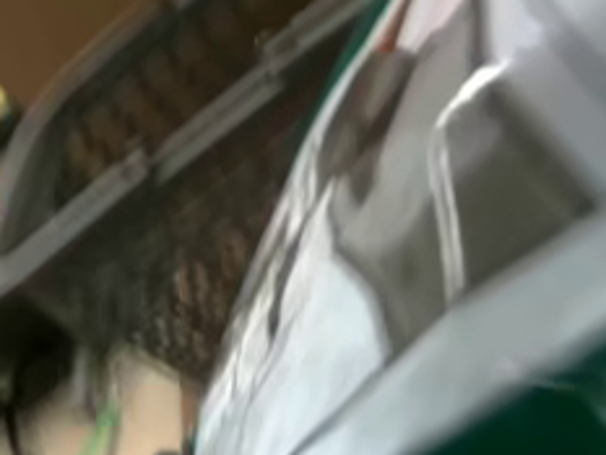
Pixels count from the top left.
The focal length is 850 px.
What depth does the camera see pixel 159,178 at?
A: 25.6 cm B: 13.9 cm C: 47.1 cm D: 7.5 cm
C

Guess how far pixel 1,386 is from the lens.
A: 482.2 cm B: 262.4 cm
B

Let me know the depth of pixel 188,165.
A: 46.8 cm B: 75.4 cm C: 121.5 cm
A

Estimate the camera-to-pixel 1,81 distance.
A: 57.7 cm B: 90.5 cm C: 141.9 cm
B

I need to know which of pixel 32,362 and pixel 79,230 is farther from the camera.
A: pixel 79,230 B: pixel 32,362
B

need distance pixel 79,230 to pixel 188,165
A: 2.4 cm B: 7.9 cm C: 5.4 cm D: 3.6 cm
B

